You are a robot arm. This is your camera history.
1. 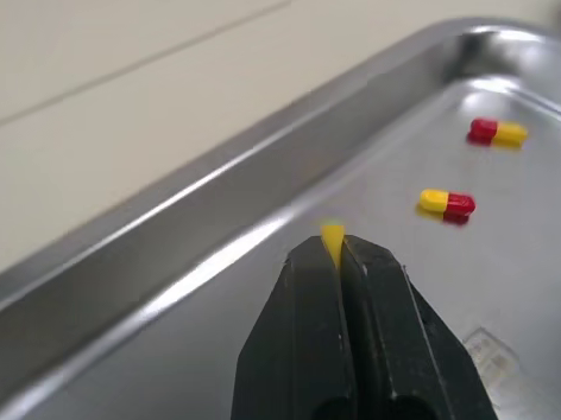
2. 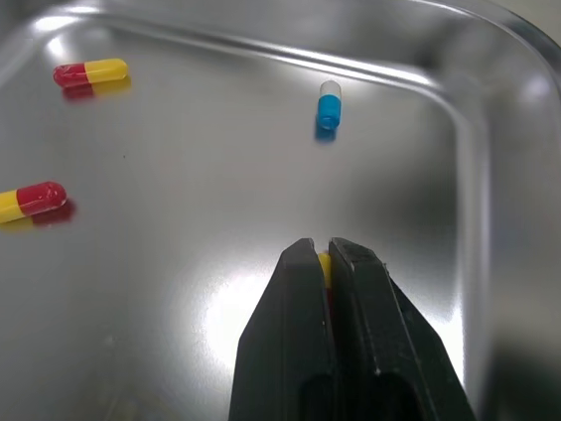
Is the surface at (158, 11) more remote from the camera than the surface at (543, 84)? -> Yes.
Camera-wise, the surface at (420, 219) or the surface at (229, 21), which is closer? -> Looks like the surface at (420, 219).
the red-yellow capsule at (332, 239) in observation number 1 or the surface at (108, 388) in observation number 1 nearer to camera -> That would be the red-yellow capsule at (332, 239) in observation number 1.
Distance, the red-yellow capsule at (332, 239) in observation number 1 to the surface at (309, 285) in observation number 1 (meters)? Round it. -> Looks like 0.02m.
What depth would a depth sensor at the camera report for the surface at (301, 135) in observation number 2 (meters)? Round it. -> Maybe 0.13m.
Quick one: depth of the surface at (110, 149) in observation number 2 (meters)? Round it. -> Maybe 0.12m.
